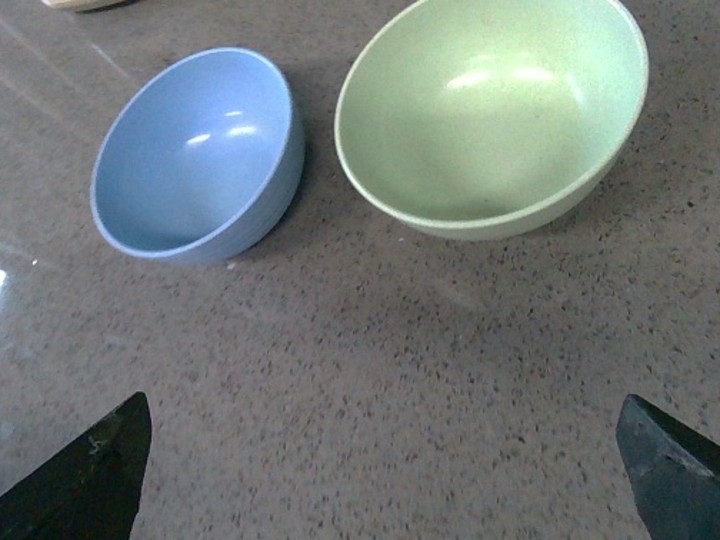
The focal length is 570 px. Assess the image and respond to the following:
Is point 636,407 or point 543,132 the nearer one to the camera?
point 636,407

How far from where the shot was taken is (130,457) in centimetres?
8.7

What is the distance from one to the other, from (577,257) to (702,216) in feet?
0.17

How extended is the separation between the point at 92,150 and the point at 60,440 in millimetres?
215

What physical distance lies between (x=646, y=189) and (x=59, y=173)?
15.66 inches

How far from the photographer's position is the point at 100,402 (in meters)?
0.33

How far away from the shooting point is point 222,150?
0.35m

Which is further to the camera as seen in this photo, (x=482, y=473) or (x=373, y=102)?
(x=373, y=102)

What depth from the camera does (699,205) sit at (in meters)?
0.25

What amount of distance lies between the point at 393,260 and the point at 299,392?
0.08m

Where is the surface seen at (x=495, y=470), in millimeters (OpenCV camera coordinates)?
(56, 83, 237)

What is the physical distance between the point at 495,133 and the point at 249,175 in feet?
0.48

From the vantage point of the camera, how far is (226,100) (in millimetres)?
344

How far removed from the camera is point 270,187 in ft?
0.91

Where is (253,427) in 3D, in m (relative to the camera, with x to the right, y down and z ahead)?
(-0.055, 0.081, 0.288)

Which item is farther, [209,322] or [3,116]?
[3,116]

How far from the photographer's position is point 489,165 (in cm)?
28.3

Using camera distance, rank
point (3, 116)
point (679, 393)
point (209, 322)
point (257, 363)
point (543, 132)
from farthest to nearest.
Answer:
point (3, 116) → point (209, 322) → point (257, 363) → point (543, 132) → point (679, 393)

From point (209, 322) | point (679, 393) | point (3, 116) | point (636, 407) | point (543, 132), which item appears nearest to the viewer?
point (636, 407)

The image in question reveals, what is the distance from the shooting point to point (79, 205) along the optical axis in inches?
15.86

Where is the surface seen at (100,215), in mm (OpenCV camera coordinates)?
(-141, -30, 301)

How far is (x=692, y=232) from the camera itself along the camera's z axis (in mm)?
243

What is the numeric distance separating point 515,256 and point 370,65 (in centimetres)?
11.3
